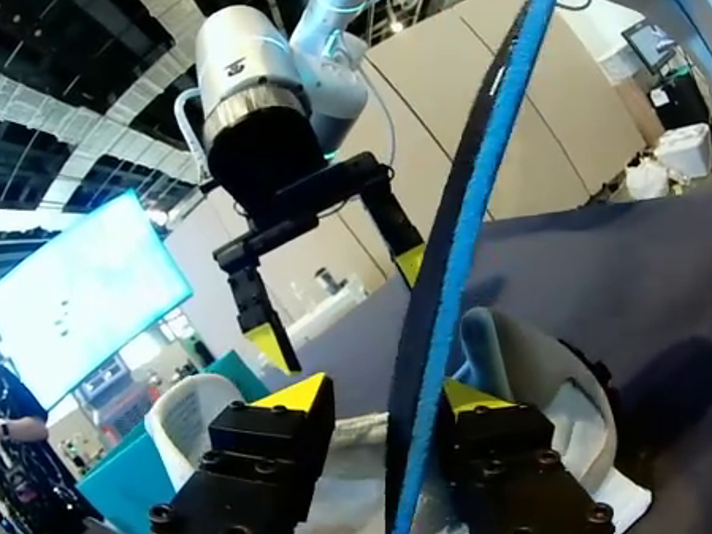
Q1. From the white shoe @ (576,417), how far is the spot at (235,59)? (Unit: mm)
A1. 325

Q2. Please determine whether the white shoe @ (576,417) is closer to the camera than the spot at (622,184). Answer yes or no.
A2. Yes.

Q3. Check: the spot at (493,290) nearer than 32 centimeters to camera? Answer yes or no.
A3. No.

